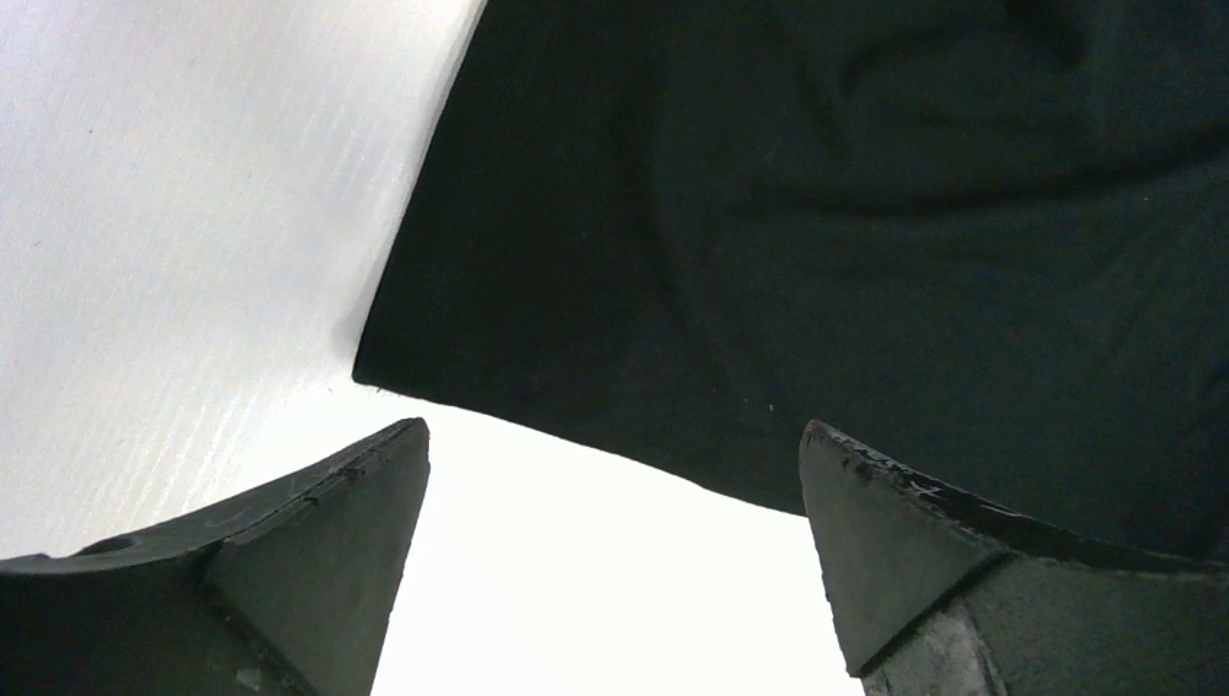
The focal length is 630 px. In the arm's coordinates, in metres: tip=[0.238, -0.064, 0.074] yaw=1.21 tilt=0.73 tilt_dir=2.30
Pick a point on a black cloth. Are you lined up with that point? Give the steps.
Black cloth: at (783, 213)
Where the gripper would land if it went straight down: (536, 368)
Offset right in the image ≈ 0.094 m
Offset up in the image ≈ 0.051 m
Image right, in the arm's axes = (cos(yaw), sin(yaw)) = (cos(1.21), sin(1.21)) = (0.353, 0.936)
Image up, in the arm's axes = (-sin(yaw), cos(yaw)) = (-0.936, 0.353)
Move = offset right · image right + offset up · image up = 0.094 · (0.353, 0.936) + 0.051 · (-0.936, 0.353) = (-0.015, 0.106) m
New position = tip + move = (0.238, -0.064) + (-0.015, 0.106) = (0.223, 0.042) m
Distance to move = √((-0.015)² + 0.106²) = 0.107 m
Lined up (within 0.02 m)? 0.107 ≥ 0.02, so no
